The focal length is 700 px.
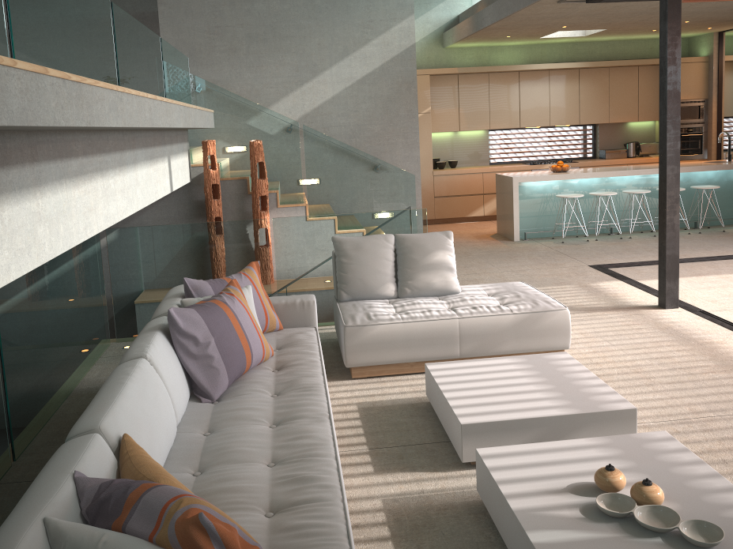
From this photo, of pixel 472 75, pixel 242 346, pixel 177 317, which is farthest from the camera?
pixel 472 75

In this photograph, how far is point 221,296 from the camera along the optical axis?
3849 millimetres

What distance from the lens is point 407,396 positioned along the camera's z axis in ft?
14.8

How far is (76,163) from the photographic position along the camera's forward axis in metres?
3.51

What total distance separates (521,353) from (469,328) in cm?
44

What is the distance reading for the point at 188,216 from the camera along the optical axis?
308 inches

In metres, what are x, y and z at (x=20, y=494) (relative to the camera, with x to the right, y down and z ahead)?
(-1.71, 1.09, 3.52)

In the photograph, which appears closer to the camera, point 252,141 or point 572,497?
point 572,497

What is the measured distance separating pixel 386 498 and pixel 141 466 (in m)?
1.41

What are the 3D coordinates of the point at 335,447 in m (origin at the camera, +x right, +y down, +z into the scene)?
(-0.13, 0.72, 2.99)

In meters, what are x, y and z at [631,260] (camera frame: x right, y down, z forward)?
(3.08, -0.17, 8.20)

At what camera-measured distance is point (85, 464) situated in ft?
7.10

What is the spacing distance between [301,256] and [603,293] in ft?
9.71

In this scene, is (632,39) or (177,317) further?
(632,39)

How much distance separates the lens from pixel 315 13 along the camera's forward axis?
8.84 meters

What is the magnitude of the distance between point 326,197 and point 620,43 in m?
7.09

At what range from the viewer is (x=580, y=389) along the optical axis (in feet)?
12.6

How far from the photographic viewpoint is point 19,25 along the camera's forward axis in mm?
2583

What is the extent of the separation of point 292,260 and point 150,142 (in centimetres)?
152

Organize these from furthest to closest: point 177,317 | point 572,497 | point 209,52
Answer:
1. point 209,52
2. point 177,317
3. point 572,497

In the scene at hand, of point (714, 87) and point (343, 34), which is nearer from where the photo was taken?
point (343, 34)

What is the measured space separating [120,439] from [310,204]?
18.8 ft

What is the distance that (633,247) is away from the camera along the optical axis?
893 cm
